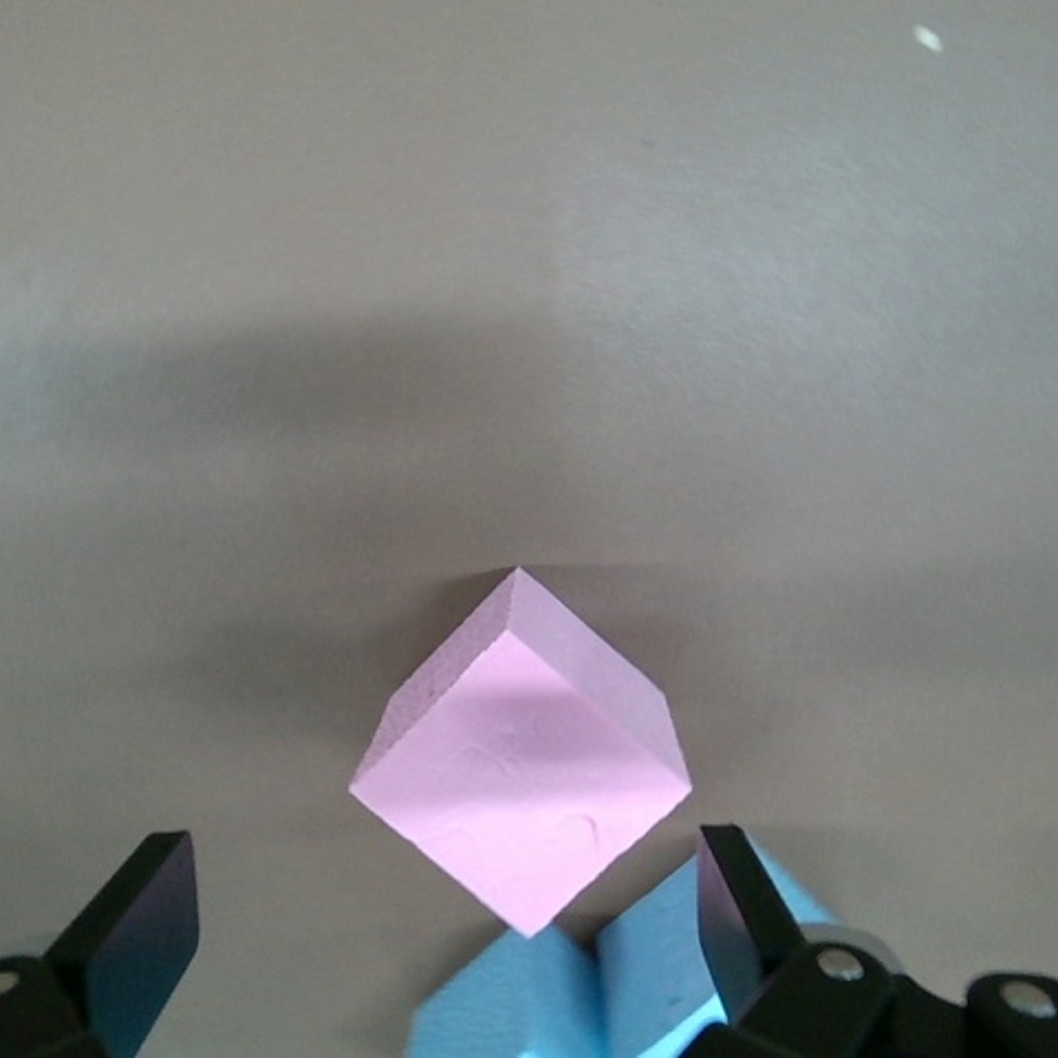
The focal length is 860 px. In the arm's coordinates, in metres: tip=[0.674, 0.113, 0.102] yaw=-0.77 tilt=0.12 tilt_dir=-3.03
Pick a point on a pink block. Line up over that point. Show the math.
Pink block: at (525, 759)
Spot straight below the gripper: (472, 735)
Gap right in the picture ≈ 0.013 m
Gap up in the picture ≈ -0.007 m
Picture right, in the arm's axes = (cos(yaw), sin(yaw)) = (cos(-0.77), sin(-0.77)) = (0.718, -0.696)
Picture up, in the arm's axes = (-sin(yaw), cos(yaw)) = (0.696, 0.718)
Move = gap right * picture right + gap up * picture up = 0.013 * (0.718, -0.696) + (-0.007) * (0.696, 0.718) = (0.004, -0.014) m
Target = tip + move = (0.674, 0.113) + (0.004, -0.014) = (0.678, 0.099) m
Length of the move = sqrt(0.004^2 + (-0.014)^2) = 0.015 m
Lined up already (within 0.02 m)? 0.015 < 0.02, so yes
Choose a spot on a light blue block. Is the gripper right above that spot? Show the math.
Light blue block: at (525, 1001)
Spot straight below the gripper: (472, 735)
Gap right in the picture ≈ 0.011 m
Gap up in the picture ≈ -0.095 m
Picture right, in the arm's axes = (cos(yaw), sin(yaw)) = (cos(-0.77), sin(-0.77)) = (0.718, -0.696)
Picture up, in the arm's axes = (-sin(yaw), cos(yaw)) = (0.696, 0.718)
Move = gap right * picture right + gap up * picture up = 0.011 * (0.718, -0.696) + (-0.095) * (0.696, 0.718) = (-0.058, -0.076) m
Target = tip + move = (0.674, 0.113) + (-0.058, -0.076) = (0.616, 0.037) m
Length of the move = sqrt((-0.058)^2 + (-0.076)^2) = 0.096 m
Lined up (within 0.02 m)? 0.096 >= 0.02, so no
